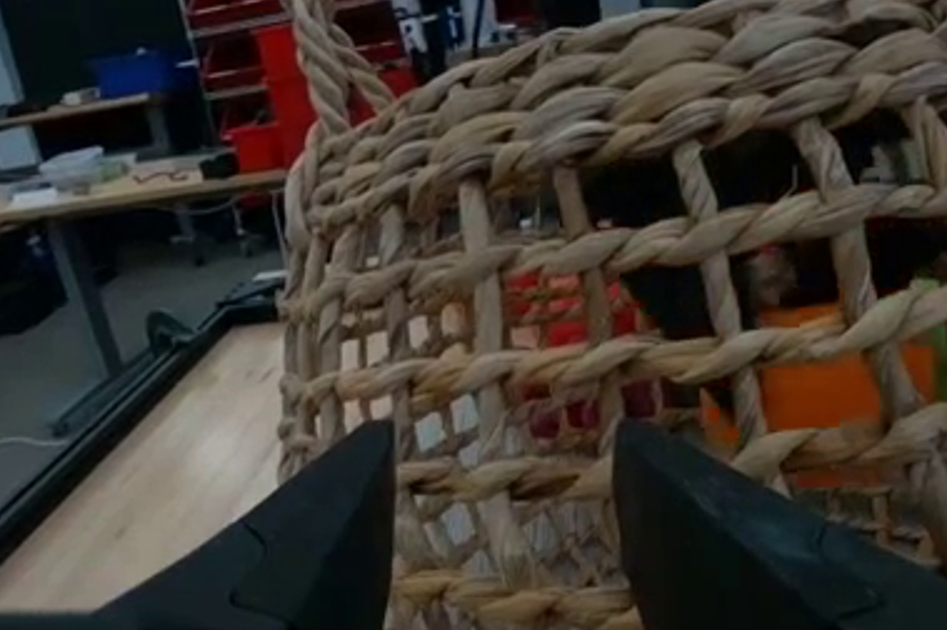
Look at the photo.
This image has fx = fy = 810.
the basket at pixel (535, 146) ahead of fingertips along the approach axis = 6.4 cm
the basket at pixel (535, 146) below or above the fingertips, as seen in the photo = above
